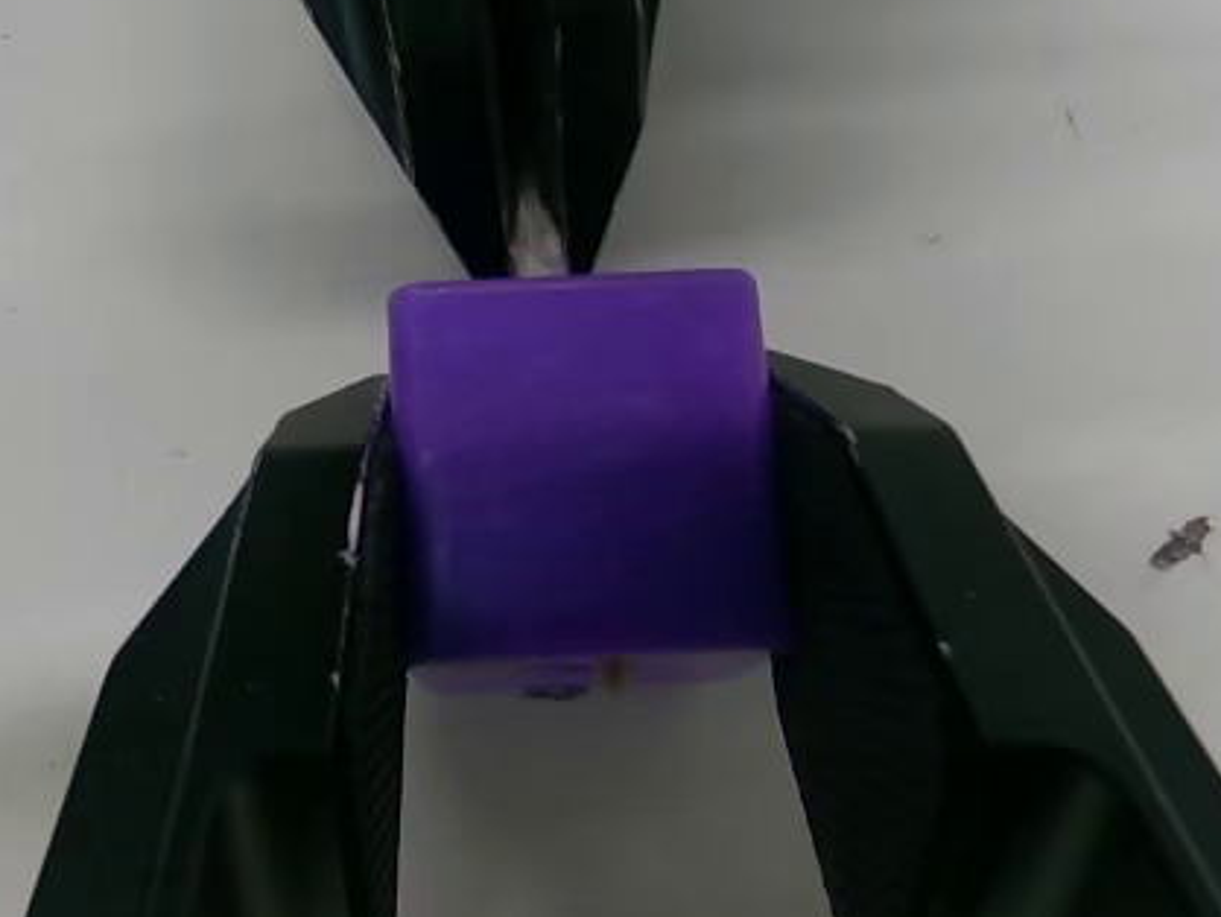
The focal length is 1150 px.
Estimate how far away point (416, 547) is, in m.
0.080
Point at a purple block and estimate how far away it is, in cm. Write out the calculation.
Pixel: (582, 421)
Endpoints: (572, 277), (598, 671)
Size in pixels = sqrt((598 - 572)^2 + (671 - 277)^2) = 395 px
True size ≈ 2.8 cm
Depth = focal length * true size / size in pixels = 1150 * 2.8 / 395 = 8.2 cm
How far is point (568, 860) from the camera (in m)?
0.091
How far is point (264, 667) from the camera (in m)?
0.063
